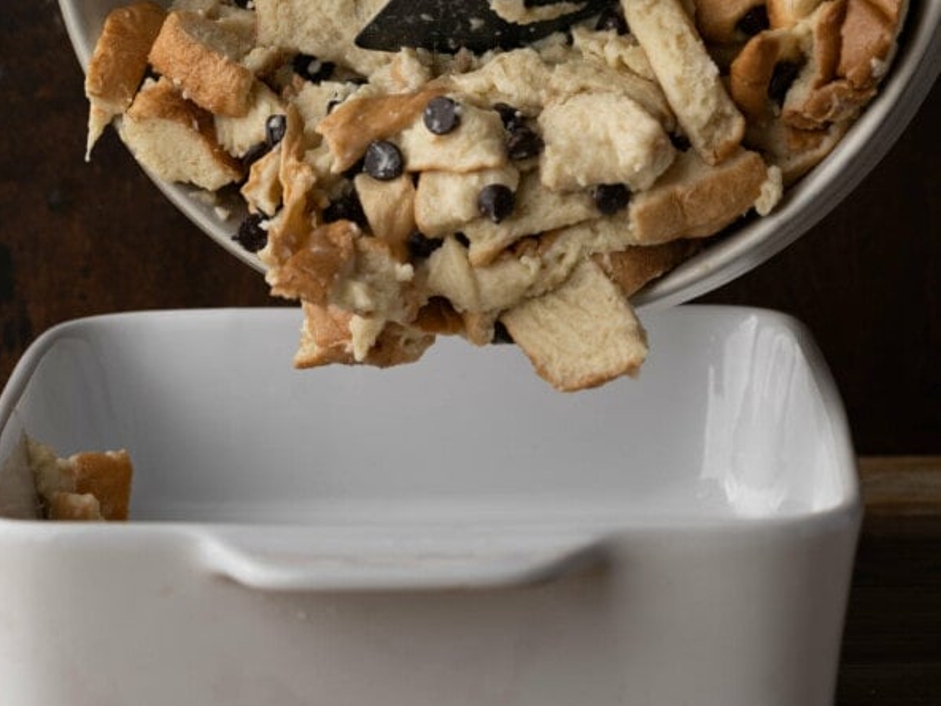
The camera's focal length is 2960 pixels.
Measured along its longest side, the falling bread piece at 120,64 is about 4.5 cm.
